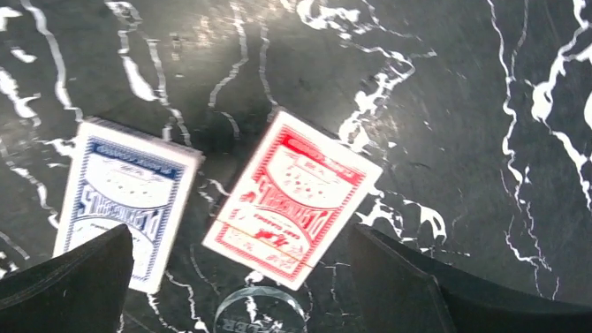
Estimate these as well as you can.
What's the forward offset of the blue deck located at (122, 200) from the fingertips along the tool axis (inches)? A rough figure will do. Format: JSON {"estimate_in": 2}
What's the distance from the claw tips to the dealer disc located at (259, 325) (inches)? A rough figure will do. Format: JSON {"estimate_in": 5}
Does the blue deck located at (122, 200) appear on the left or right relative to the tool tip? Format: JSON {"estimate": "left"}
